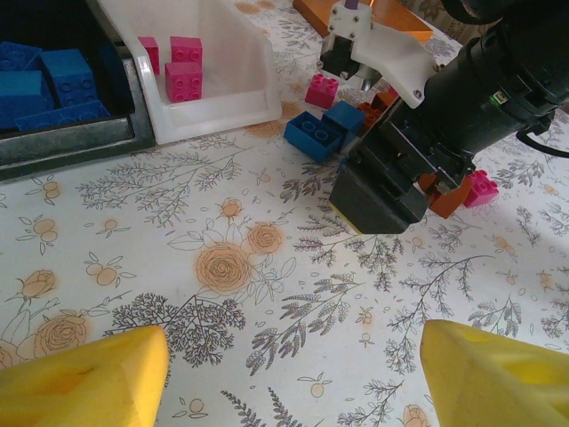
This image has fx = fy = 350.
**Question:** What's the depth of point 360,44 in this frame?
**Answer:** Depth: 8 in.

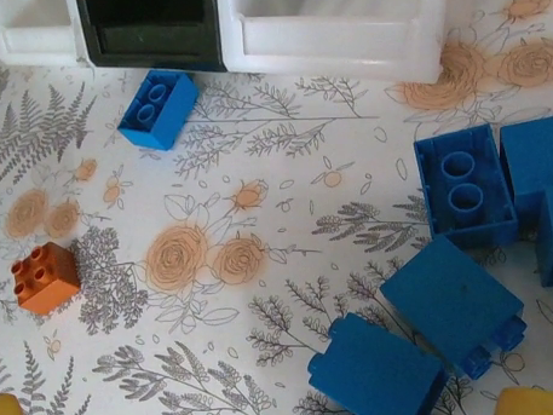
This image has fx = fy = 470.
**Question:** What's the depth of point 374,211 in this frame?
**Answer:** Depth: 9 in.

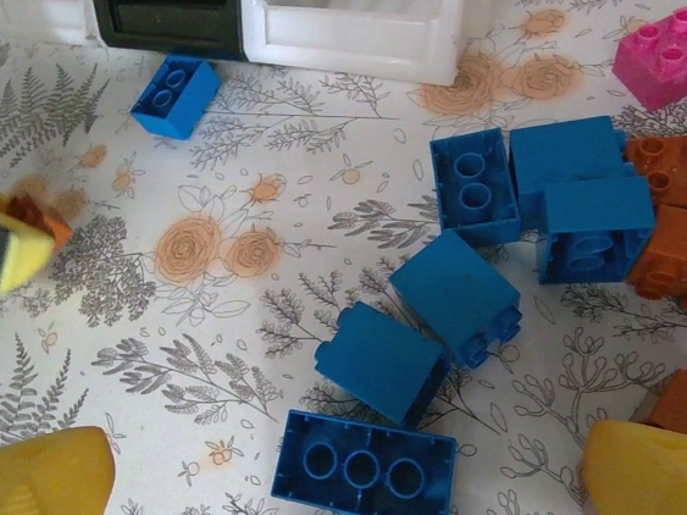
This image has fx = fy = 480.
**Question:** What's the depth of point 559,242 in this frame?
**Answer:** Depth: 7 in.

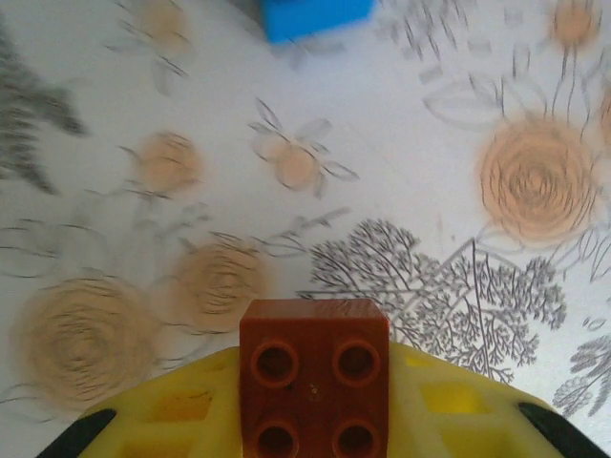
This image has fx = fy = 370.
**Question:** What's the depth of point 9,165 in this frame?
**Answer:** Depth: 4 in.

